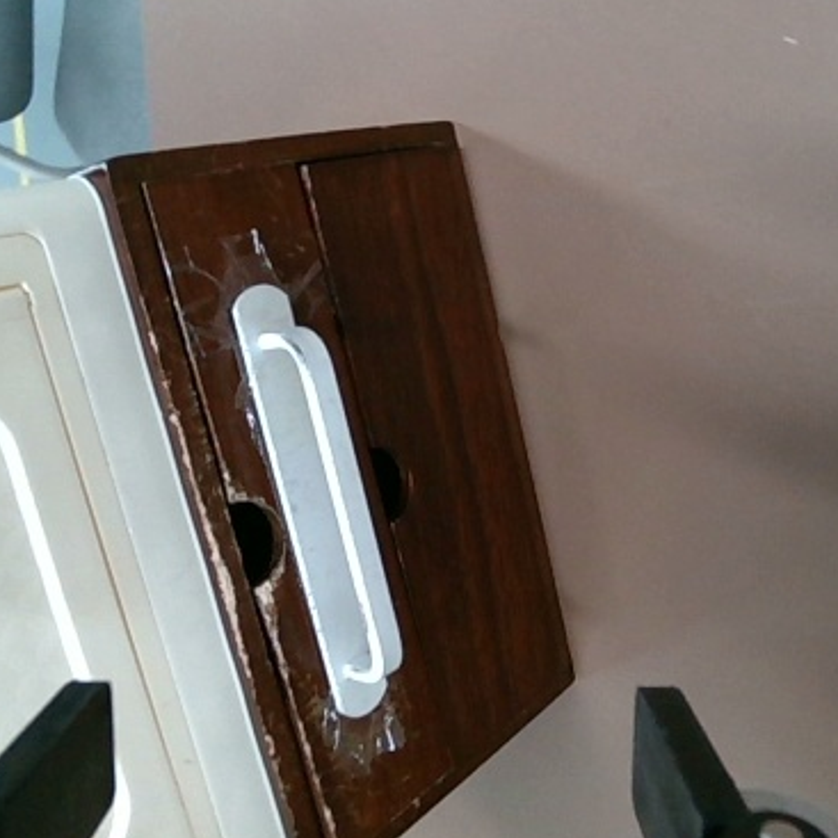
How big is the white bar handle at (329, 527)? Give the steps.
Actual size ≈ 20.7 cm
Opposite edges: (269, 287), (374, 706)
Size in the image = sqrt((374 - 269)^2 + (706 - 287)^2) = 432 px
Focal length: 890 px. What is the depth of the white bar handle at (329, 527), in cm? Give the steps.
Distance = focal length * actual size / size in the image = 890 * 20.7 / 432 = 42.6 cm
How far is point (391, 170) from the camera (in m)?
0.460
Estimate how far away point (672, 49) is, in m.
0.398
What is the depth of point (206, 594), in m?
0.389
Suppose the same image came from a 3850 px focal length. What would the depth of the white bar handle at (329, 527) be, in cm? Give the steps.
Distance = focal length * actual size / size in the image = 3850 * 20.7 / 432 = 184.5 cm
